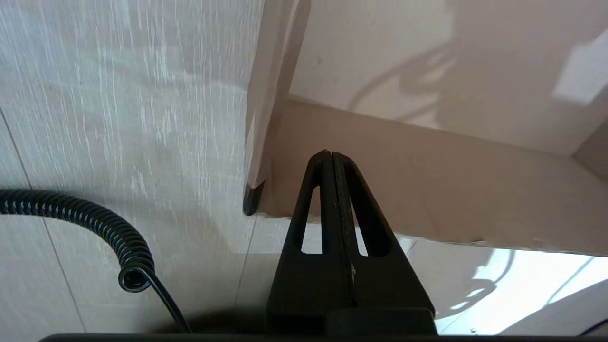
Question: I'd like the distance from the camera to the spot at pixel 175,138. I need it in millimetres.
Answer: 249 millimetres

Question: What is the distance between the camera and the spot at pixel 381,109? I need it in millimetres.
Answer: 250 millimetres

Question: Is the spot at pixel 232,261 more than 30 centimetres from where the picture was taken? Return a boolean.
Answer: true

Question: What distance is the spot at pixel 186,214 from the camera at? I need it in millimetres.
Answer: 309 millimetres

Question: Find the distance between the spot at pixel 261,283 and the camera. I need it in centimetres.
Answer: 40.4 centimetres

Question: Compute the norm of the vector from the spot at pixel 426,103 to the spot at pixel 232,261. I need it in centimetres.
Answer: 27.2 centimetres

